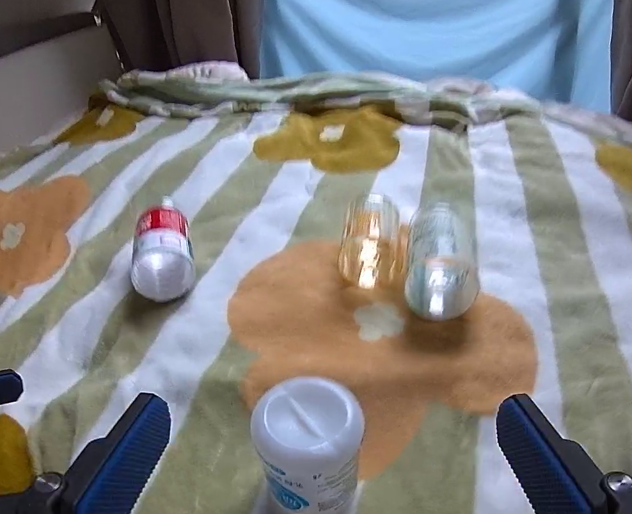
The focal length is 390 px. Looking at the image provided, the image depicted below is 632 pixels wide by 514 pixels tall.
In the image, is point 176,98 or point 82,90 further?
point 82,90

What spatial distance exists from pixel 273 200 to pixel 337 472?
1.210 ft

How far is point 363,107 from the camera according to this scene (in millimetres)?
673

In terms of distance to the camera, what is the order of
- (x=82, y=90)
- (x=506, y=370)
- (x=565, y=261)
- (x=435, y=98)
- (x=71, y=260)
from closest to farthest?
(x=506, y=370) < (x=565, y=261) < (x=71, y=260) < (x=435, y=98) < (x=82, y=90)

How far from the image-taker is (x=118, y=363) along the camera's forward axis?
29.8 centimetres

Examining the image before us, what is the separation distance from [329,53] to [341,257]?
931 millimetres

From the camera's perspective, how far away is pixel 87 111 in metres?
0.801

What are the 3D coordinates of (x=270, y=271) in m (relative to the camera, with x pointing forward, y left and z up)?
(0.381, 0.044, -0.013)

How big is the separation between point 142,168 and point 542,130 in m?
0.653

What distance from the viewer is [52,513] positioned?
54mm

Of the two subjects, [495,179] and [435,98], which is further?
[435,98]

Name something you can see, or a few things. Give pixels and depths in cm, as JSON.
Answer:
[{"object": "striped floral blanket", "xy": [586, 299], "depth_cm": 31.0}]

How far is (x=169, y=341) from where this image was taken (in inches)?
12.43

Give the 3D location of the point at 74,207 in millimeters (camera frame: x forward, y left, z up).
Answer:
(501, 356, 78)

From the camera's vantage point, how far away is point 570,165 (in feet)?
1.555

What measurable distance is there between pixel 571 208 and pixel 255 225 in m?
0.385

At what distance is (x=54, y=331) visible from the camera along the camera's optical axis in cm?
33.2

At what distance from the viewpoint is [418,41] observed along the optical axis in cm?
99.9
